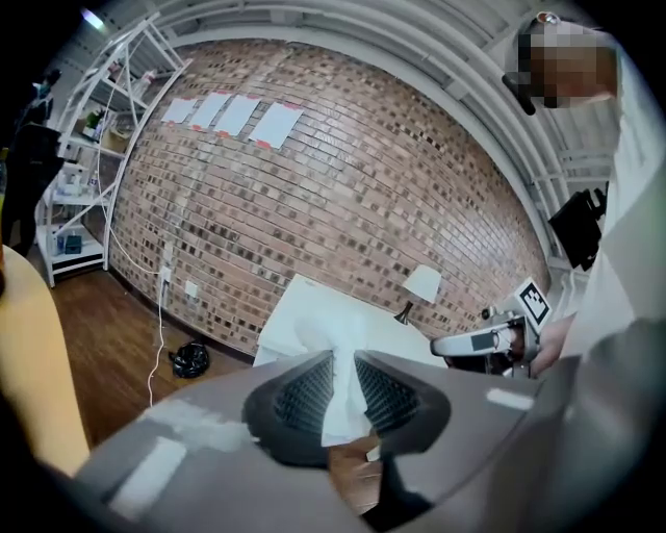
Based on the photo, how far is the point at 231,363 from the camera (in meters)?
0.875

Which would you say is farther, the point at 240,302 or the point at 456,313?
the point at 456,313

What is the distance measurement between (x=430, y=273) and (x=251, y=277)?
3.368 feet

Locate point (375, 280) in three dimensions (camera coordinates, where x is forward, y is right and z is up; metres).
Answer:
(0.955, 0.227, -0.051)

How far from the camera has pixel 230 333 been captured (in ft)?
2.957

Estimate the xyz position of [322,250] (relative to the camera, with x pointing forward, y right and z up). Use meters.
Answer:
(0.877, -0.092, 0.124)

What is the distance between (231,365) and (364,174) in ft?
4.913

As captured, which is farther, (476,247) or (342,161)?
(476,247)

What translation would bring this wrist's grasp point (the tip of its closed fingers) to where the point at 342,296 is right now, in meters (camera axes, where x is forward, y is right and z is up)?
(0.757, 0.017, -0.080)

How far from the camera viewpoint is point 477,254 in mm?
1033

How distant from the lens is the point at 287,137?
715 mm

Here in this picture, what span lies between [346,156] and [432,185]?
595mm

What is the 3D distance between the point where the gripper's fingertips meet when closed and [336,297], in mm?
701

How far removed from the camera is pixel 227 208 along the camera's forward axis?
754 millimetres

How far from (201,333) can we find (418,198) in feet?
5.707

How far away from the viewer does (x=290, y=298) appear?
1.774 ft

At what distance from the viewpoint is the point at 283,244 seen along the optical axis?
841 mm

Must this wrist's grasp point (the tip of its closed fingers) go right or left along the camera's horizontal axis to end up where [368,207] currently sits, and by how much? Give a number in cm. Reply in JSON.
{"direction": "right", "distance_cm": 16.8}

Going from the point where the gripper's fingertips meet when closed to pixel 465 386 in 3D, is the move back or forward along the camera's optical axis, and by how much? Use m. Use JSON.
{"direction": "back", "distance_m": 0.064}

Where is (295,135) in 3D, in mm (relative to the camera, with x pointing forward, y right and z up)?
(718, -249, 784)

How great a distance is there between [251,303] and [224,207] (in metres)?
0.591

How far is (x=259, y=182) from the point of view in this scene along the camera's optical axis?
0.752 m

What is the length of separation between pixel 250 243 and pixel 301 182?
0.442 m

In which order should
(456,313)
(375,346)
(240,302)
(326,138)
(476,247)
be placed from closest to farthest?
1. (375,346)
2. (326,138)
3. (240,302)
4. (476,247)
5. (456,313)

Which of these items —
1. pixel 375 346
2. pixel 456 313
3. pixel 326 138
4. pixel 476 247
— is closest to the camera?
pixel 375 346

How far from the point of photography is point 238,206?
0.763 meters
